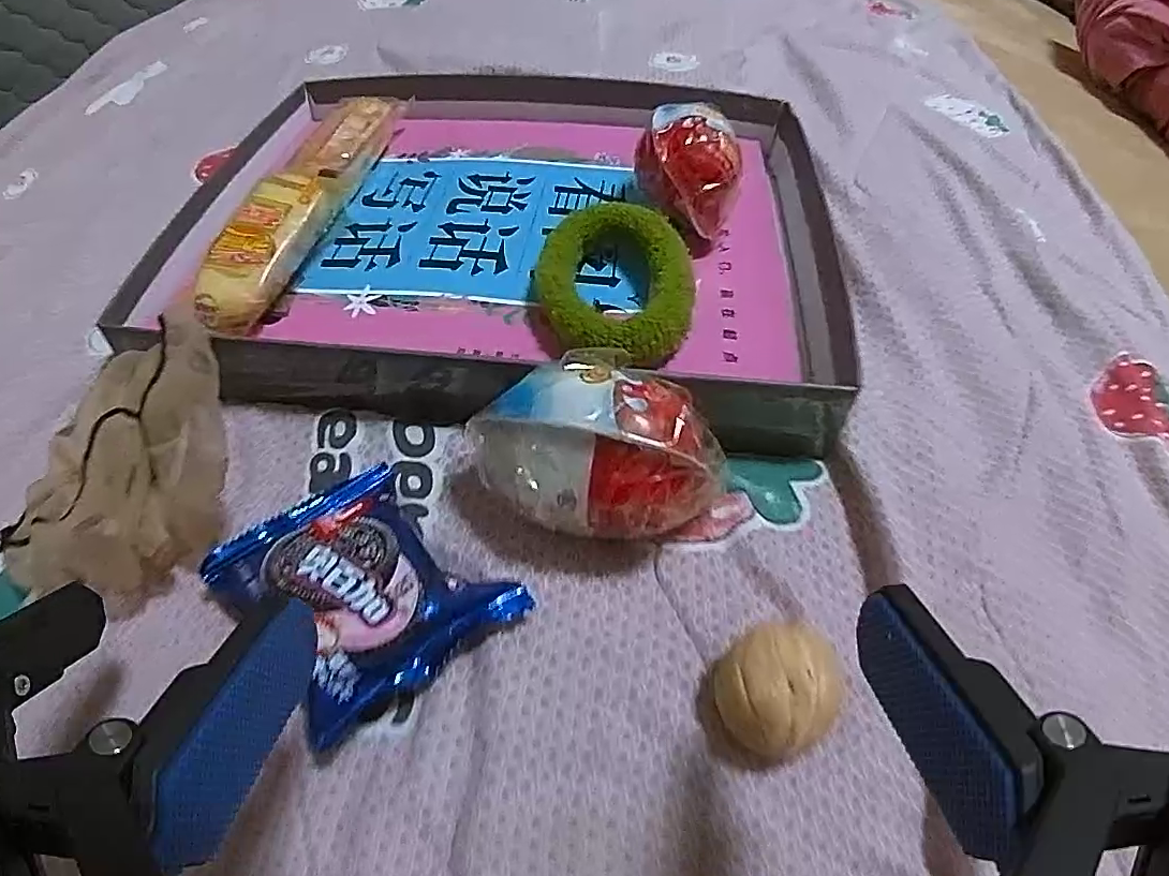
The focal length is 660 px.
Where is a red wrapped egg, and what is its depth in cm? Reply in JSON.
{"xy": [695, 164], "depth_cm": 26.8}
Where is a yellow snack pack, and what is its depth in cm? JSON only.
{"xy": [282, 223], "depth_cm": 25.5}
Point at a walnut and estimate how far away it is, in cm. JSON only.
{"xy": [775, 689], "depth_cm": 14.1}
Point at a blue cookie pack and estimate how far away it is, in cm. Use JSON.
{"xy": [363, 588], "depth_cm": 16.1}
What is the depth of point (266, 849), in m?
0.12
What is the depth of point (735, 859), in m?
0.13
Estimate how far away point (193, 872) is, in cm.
11.5
